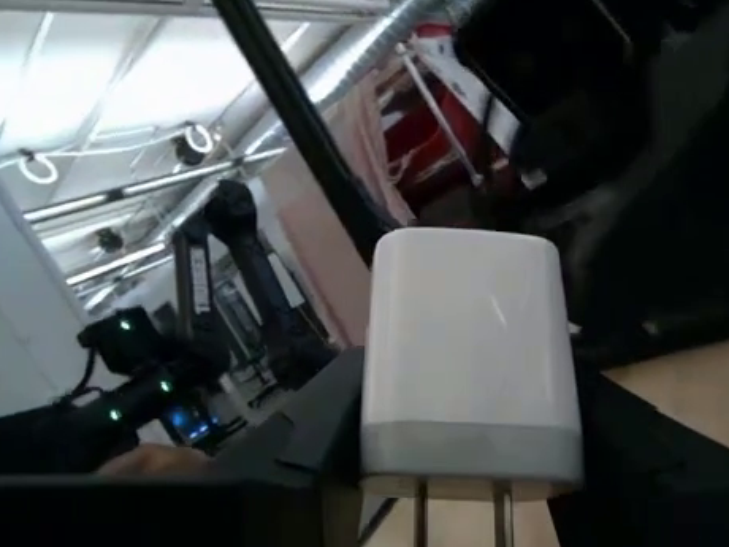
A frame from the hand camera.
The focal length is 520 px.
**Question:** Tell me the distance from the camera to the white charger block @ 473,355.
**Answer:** 0.07 m

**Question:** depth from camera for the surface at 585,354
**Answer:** 0.52 m

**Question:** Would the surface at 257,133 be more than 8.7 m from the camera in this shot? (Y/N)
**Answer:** N

